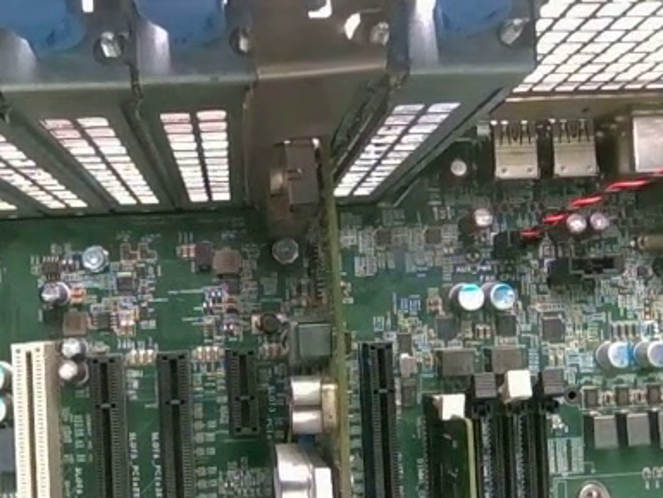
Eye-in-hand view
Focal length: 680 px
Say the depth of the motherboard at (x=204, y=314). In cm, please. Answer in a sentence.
The depth is 20.5 centimeters.
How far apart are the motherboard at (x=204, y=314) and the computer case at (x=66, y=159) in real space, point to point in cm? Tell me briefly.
About 7.8 centimeters.
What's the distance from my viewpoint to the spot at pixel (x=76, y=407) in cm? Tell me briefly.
Close to 19.5 centimeters.
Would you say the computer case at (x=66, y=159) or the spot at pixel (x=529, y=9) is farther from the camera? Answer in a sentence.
My answer is the computer case at (x=66, y=159).
